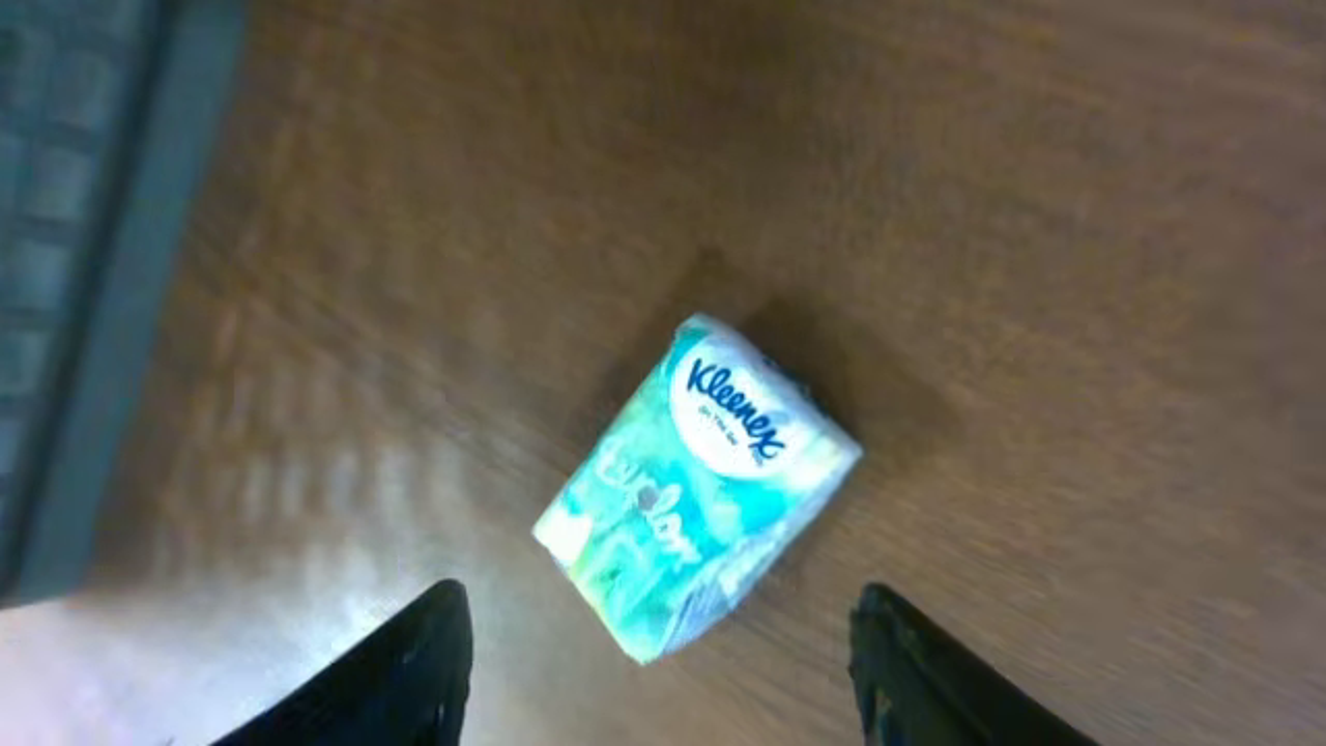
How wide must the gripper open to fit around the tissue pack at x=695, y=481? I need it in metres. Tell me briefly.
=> In reality, the tissue pack at x=695, y=481 is 0.05m wide.
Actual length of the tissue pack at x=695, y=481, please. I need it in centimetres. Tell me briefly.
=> The physical length of the tissue pack at x=695, y=481 comes to roughly 7cm.
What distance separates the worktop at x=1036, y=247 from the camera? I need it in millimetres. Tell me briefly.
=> In camera coordinates, the worktop at x=1036, y=247 has a depth of 157mm.
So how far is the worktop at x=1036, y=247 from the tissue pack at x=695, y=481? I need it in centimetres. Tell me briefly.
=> From the worktop at x=1036, y=247 to the tissue pack at x=695, y=481 it is 10cm.
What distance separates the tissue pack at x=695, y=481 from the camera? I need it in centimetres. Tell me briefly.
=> From the lens, the tissue pack at x=695, y=481 is about 16cm away.
